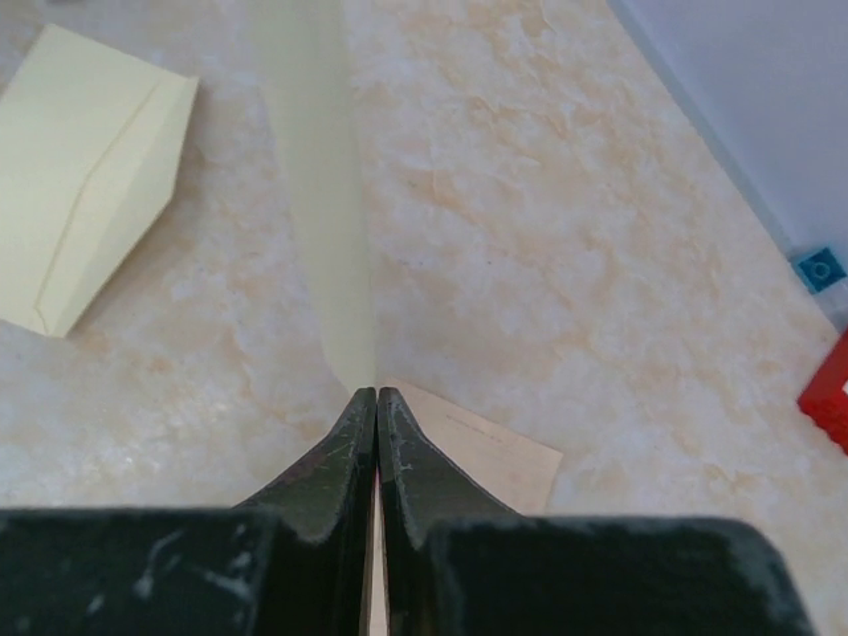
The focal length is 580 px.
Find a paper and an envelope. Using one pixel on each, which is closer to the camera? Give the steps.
Paper: at (293, 25), depth ≈ 47.0 cm
Envelope: at (60, 186), depth ≈ 40.6 cm
Depths: 40.6 < 47.0
Closer: envelope
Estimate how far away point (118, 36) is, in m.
0.440
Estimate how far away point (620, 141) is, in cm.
49.7
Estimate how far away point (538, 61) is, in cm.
50.1
